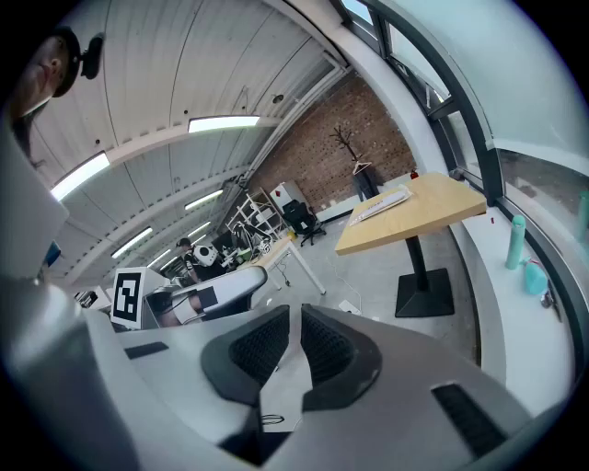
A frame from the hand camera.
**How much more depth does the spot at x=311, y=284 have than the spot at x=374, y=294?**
approximately 0.70 m

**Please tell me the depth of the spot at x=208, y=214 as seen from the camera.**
approximately 4.98 m

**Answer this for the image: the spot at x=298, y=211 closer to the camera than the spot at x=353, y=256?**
no

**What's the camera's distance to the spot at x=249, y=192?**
approximately 4.84 m

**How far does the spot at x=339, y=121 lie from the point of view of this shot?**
approximately 2.20 m

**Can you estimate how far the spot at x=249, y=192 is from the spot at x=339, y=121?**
approximately 3.70 m

